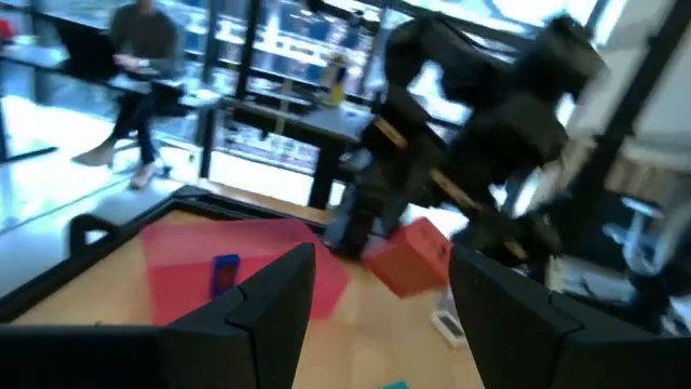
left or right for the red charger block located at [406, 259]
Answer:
right
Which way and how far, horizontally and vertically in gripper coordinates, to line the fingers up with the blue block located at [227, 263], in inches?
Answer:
6.9 left / 7.4 down
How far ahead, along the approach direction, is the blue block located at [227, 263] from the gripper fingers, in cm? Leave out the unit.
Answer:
31.6
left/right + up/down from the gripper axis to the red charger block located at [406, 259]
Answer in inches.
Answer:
1.1 right / 2.5 down
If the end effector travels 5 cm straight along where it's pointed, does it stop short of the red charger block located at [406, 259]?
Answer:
Yep
